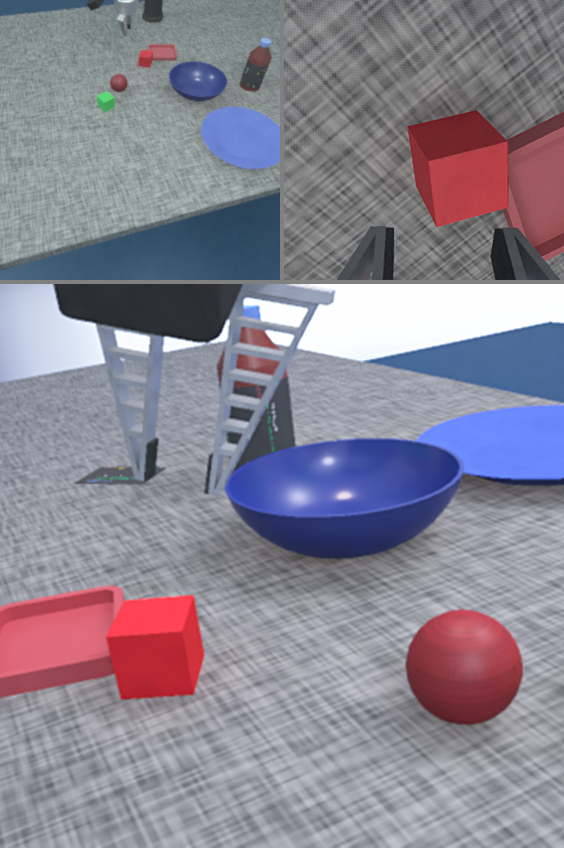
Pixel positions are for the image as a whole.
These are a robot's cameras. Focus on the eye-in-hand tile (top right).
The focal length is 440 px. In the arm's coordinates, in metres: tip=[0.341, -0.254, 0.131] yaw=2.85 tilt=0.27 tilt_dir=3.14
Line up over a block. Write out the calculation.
Block: at (460, 166)
Where the gripper would land: (360, 75)
Gap right in the picture ~ 0.043 m
Gap up in the picture ~ -0.038 m
Picture right, in the arm's axes = (cos(yaw), sin(yaw)) = (cos(2.85), sin(2.85)) = (-0.958, 0.287)
Picture up, in the arm's axes = (-sin(yaw), cos(yaw)) = (-0.287, -0.958)
Move = gap right * picture right + gap up * picture up = 0.043 * (-0.958, 0.287) + (-0.038) * (-0.287, -0.958) = (-0.030, 0.049) m
Target = tip + move = (0.341, -0.254) + (-0.030, 0.049) = (0.311, -0.205) m
Length of the move = sqrt((-0.030)**2 + 0.049**2) = 0.057 m
Lined up already (within 0.02 m)? 0.057 >= 0.02, so no
